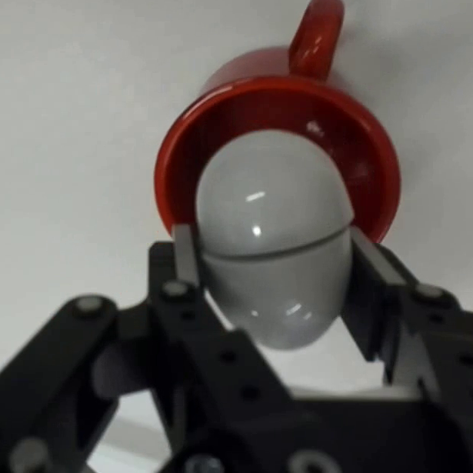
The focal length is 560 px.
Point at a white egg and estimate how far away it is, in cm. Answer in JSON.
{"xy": [272, 198], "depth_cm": 15.1}
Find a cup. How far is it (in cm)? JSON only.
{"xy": [279, 85], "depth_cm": 20.4}
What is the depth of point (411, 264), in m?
0.32
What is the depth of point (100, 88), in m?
0.30
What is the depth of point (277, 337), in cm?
15.7
